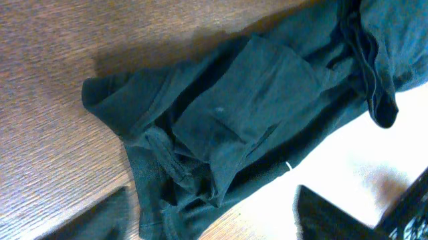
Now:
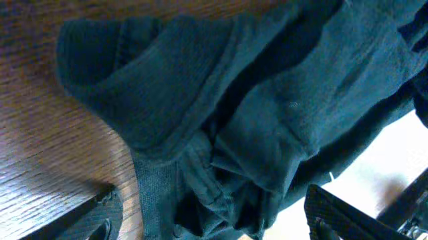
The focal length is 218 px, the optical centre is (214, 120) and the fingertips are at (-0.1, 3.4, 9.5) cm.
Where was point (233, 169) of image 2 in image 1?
[188, 154]
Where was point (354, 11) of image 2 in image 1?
[256, 48]
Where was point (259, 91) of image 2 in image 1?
[195, 104]
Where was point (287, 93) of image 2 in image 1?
[214, 103]
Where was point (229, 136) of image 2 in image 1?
[178, 132]
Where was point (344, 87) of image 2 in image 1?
[260, 95]
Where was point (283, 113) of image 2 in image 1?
[215, 116]
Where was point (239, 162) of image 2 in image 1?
[190, 148]
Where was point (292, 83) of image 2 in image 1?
[214, 96]
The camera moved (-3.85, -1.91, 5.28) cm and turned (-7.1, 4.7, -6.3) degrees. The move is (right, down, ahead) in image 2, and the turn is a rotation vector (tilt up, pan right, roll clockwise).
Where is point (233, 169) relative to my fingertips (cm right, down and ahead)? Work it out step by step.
Same point in image 1: (188, 154)
Lens distortion: small
Corrected for the turn = (188, 154) rotated by (7.1, -4.7, 6.3) degrees = (168, 123)
Shift in x = 168 − 233 = -65 px
Pixels from centre = 168 − 214 = -46 px
Depth = (focal length × move right − pixels from centre × move ahead) / shift = (218 × (-3.85) − (-46) × 5.28) / (-65) = (-839.3 − (-242.88)) / (-65) = -596.42 / (-65) = 9.2 cm
Right of the camera = (x − centre x) × depth / focal length = (233 − 214) × 9.2 / 218 = 0.8 cm
Down from the camera = (y − centre y) × depth / focal length = (169 − 120) × 9.2 / 218 = 2.1 cm
From the fingertips = (right, down, depth) − fingertips = (0.8, 2.1, 9.2) − (-0.1, 3.4, 9.5) = (0.9, -1.3, -0.3) cm
Would closing now pinch that exact spot? maybe
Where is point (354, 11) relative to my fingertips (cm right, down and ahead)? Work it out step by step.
Same point in image 1: (256, 48)
Lens distortion: small
Corrected for the turn = (256, 48) rotated by (7.1, -4.7, 6.3) degrees = (249, 22)
Shift in x = 249 − 354 = -105 px
Pixels from centre = 249 − 214 = 35 px
Depth = (focal length × move right − pixels from centre × move ahead) / shift = (218 × (-3.85) − 35 × 5.28) / (-105) = (-839.3 − 184.8) / (-105) = -1024.1 / (-105) = 9.8 cm
Right of the camera ≈ 6.4 cm
Down from the camera ≈ -5.0 cm
From the fingertips = (right, down, depth) − fingertips = (6.4, -5.0, 9.8) − (-0.1, 3.4, 9.5) = (6.5, -8.4, 0.3) cm
Would closing now pinch that exact spot? no
